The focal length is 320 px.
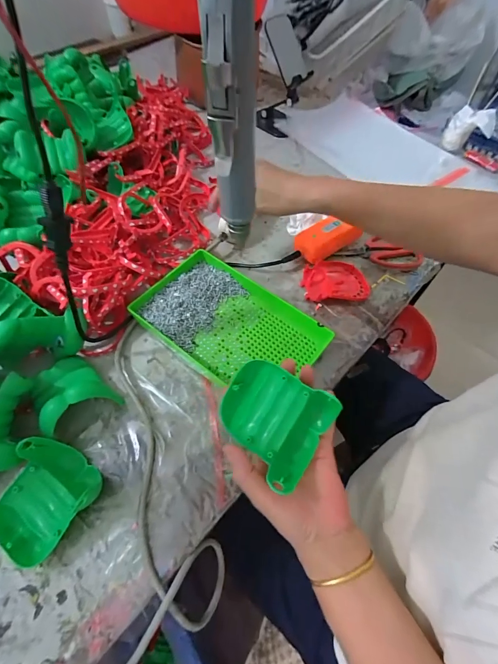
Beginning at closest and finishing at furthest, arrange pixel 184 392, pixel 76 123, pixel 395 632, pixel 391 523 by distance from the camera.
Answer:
1. pixel 395 632
2. pixel 391 523
3. pixel 184 392
4. pixel 76 123

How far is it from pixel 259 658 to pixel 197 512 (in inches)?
11.67

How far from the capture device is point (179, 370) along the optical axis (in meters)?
0.432

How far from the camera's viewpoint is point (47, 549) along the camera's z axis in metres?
0.308

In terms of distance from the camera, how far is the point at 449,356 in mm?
1319

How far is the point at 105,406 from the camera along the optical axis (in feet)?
1.320

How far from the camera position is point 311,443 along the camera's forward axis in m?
0.311

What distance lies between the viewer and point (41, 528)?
12.56 inches

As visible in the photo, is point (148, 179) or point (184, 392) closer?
point (184, 392)

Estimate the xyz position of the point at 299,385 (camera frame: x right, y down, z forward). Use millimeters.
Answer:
(45, 48, 291)

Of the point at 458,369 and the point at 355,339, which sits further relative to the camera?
the point at 458,369

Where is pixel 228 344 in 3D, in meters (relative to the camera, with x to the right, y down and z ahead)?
(-0.028, 0.017, 0.439)

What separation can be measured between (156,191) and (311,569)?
59.1 cm

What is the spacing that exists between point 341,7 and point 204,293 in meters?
1.432

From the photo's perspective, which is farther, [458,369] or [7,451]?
[458,369]

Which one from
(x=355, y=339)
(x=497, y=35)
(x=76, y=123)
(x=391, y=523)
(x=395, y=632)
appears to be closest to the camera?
(x=395, y=632)

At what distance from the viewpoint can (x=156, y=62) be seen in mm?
1027

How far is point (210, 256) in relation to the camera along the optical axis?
0.486 metres

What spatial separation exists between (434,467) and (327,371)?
0.589ft

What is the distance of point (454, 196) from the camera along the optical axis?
1.136ft

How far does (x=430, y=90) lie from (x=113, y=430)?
1989 mm

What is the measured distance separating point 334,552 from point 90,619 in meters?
0.233

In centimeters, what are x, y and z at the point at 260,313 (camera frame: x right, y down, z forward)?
(1.6, -2.7, 46.8)
